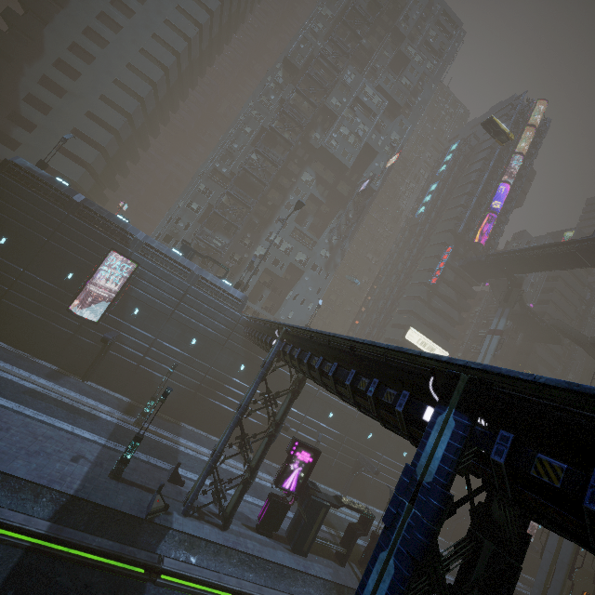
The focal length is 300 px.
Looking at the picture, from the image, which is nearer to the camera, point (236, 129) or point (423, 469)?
point (423, 469)

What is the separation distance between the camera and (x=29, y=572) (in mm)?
11125

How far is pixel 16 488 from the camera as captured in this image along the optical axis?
13211 millimetres

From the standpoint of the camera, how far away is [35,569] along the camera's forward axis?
1133cm

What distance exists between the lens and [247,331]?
28.2 metres

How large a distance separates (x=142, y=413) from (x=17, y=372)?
9.16 m

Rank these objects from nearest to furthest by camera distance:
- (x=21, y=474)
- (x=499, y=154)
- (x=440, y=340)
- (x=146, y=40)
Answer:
1. (x=21, y=474)
2. (x=146, y=40)
3. (x=440, y=340)
4. (x=499, y=154)

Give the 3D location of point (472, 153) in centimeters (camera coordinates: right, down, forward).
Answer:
(3807, -3120, 6462)

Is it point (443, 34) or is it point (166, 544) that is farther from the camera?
point (443, 34)

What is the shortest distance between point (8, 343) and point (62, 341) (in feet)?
12.3

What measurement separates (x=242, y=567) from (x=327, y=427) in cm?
1934

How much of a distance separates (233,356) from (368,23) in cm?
6021

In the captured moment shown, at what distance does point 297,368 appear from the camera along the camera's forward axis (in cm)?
1631

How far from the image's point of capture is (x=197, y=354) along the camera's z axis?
3002cm

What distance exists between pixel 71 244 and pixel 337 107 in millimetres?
43587

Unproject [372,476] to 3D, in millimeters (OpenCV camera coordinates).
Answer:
(9213, 22032, 36625)

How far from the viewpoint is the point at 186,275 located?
29.9 metres

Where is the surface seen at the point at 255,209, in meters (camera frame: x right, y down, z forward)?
(-6.77, -14.06, 47.59)

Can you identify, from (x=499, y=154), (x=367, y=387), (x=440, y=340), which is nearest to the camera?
(x=367, y=387)

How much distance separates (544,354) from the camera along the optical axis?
6184 centimetres

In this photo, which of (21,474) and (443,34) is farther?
(443,34)

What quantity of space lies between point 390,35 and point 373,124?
20.9 meters

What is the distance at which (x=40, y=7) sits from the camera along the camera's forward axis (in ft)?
124
